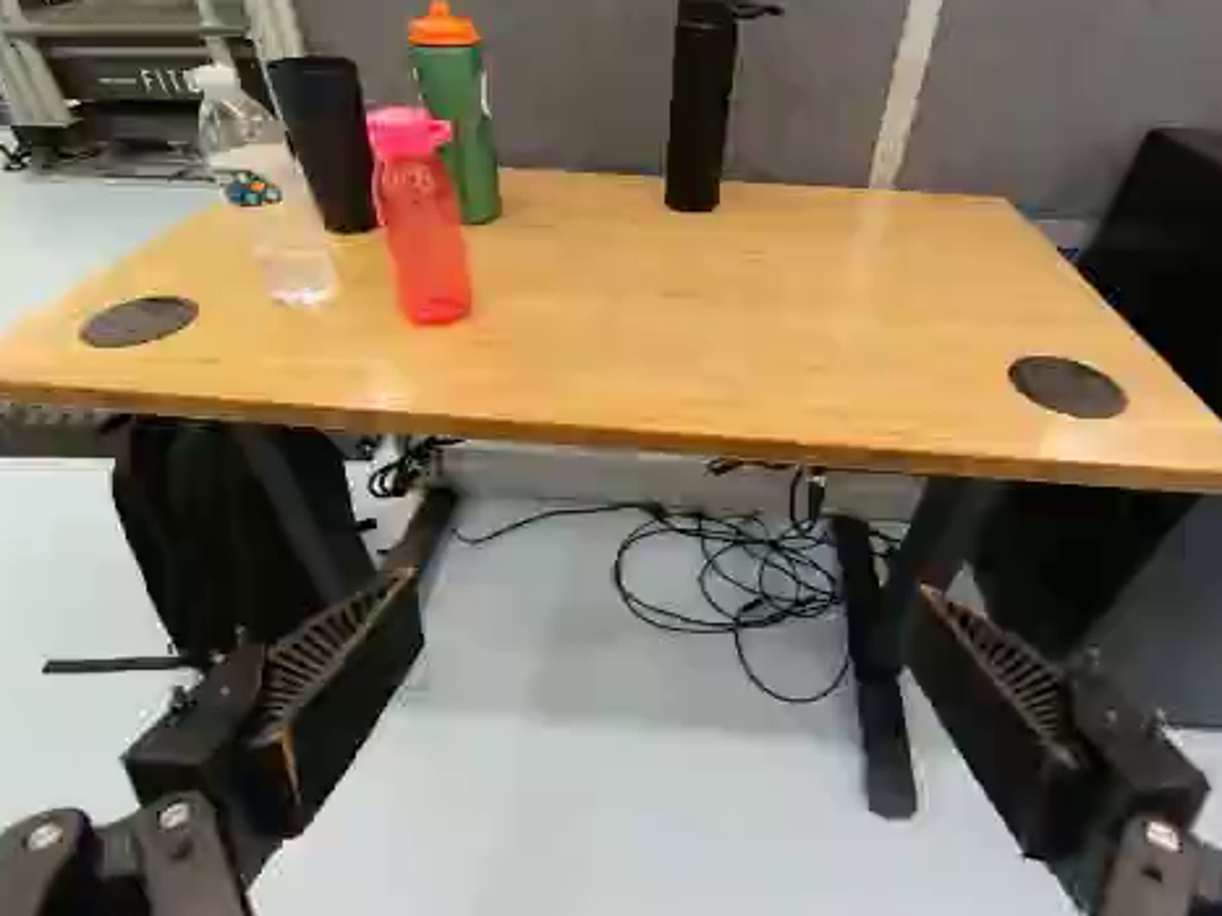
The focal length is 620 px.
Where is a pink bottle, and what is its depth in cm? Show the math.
Location: (414, 187)
Opposite edges: (406, 108), (432, 323)
Span in the image = sqrt((432 - 406)^2 + (323 - 108)^2) = 217 px
Physical span ≈ 17.8 cm
Distance from the camera = focal length * physical span / span in the image = 620 * 17.8 / 217 = 50.9 cm
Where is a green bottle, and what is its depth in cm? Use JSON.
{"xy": [448, 69], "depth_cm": 66.4}
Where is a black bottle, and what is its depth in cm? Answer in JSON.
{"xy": [710, 3], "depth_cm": 68.4}
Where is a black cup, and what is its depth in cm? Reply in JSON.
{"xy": [315, 87], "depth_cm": 63.5}
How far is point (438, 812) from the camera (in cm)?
84.1
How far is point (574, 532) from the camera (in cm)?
123.3
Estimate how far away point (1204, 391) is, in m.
0.714
